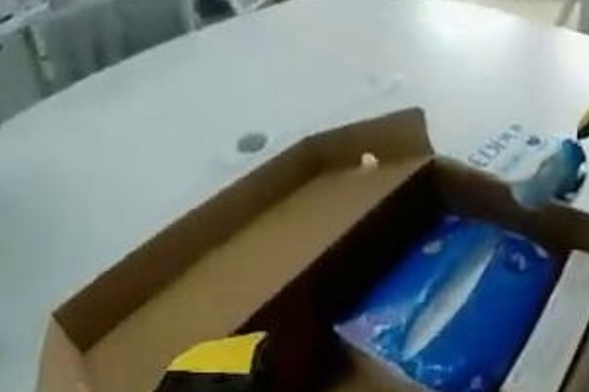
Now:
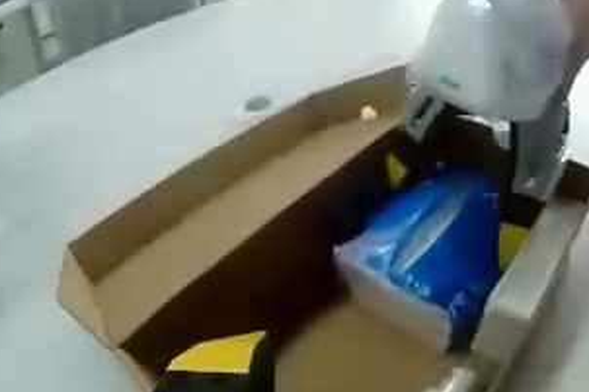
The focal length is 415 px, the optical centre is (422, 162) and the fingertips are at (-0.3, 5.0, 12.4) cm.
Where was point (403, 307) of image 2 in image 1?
out of view
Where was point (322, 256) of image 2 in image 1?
[322, 335]
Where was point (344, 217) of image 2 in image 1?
[346, 290]
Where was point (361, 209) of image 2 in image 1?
[366, 281]
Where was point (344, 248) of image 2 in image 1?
[345, 327]
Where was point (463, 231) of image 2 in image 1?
[479, 306]
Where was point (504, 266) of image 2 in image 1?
[524, 339]
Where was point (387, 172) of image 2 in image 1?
[393, 236]
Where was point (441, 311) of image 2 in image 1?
out of view
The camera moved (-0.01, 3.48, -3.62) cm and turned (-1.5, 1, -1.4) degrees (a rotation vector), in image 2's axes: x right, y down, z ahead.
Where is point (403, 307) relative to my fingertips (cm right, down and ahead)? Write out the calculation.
Match in image 1: out of view, so can't triangulate
Depth ≈ 25.5 cm
Right of the camera ≈ -1.2 cm
Down from the camera ≈ 9.3 cm
Offset = (right, down, depth) - fingertips = (-1.2, 9.3, 25.5) - (-0.3, 5.0, 12.4) = (-0.9, 4.3, 13.1) cm
Between the fingers? no
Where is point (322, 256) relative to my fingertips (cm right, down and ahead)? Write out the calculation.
Match in image 1: (322, 335)
Lens distortion: too large to triangulate
Depth ≈ 27.8 cm
Right of the camera ≈ -6.9 cm
Down from the camera ≈ 6.5 cm
Offset = (right, down, depth) - fingertips = (-6.9, 6.5, 27.8) - (-0.3, 5.0, 12.4) = (-6.6, 1.5, 15.4) cm
Between the fingers? no
